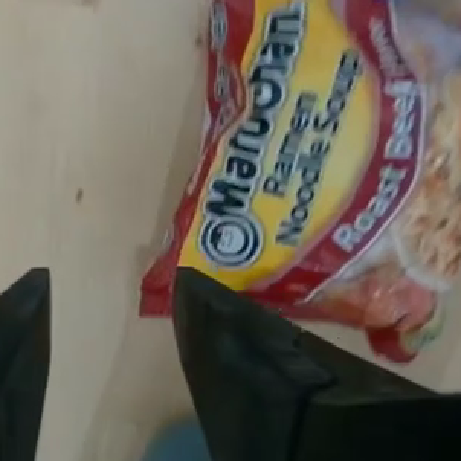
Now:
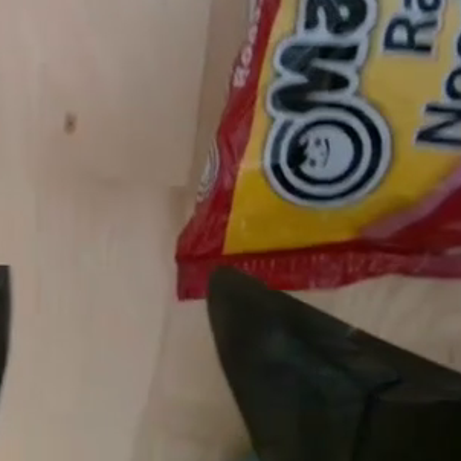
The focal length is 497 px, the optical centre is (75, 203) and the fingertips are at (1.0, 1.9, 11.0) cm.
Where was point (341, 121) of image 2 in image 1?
[239, 223]
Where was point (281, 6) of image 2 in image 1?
[216, 158]
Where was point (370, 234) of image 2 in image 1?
[252, 287]
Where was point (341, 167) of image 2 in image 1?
[237, 248]
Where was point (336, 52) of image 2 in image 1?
[239, 188]
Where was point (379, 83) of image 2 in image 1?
[259, 207]
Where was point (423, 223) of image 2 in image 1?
[278, 284]
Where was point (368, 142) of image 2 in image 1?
[252, 237]
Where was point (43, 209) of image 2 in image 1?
[52, 249]
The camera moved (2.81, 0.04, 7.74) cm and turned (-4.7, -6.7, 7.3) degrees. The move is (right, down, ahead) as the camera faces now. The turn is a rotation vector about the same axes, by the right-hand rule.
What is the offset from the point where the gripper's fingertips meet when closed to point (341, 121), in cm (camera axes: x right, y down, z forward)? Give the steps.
Same point in image 1: (239, 223)
Lens distortion: small
With the camera's turn undone = (239, 223) rotated by (4.7, 6.7, -7.3) degrees = (305, 156)
Disparity in x = 305 - 341 = -36 px
Pixels from centre = 305 - 75 = 230 px
Depth = (focal length * move right - pixels from centre * move ahead) / disparity = (497 * 2.81 - 230 * 7.74) / (-36) = (1396.57 - 1780.2) / (-36) = -383.63 / (-36) = 10.7 cm
Right of the camera = (x - centre x) * depth / focal length = (341 - 75) * 10.7 / 497 = 5.7 cm
Down from the camera = (y - centre y) * depth / focal length = (121 - 203) * 10.7 / 497 = -1.8 cm
From the fingertips = (right, down, depth) - fingertips = (5.7, -1.8, 10.7) - (1.0, 1.9, 11.0) = (4.7, -3.7, -0.3) cm
Would closing now pinch that exact spot? no
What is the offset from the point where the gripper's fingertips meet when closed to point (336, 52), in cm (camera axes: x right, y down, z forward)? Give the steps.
Same point in image 1: (239, 188)
Lens distortion: small
With the camera's turn undone = (239, 188) rotated by (4.7, 6.7, -7.3) degrees = (302, 120)
Disparity in y = 120 - 52 = 68 px
Pixels from centre = 120 - 203 = -83 px
Depth = (focal length * move down - pixels from centre * move ahead) / disparity = (497 * 0.04 - (-83) * 7.74) / 68 = (19.88 - (-642.42)) / 68 = 662.3 / 68 = 9.7 cm
Right of the camera = (x - centre x) * depth / focal length = (336 - 75) * 9.7 / 497 = 5.1 cm
Down from the camera = (y - centre y) * depth / focal length = (52 - 203) * 9.7 / 497 = -2.9 cm
From the fingertips = (right, down, depth) - fingertips = (5.1, -2.9, 9.7) - (1.0, 1.9, 11.0) = (4.1, -4.8, -1.3) cm
Would closing now pinch that exact spot? no
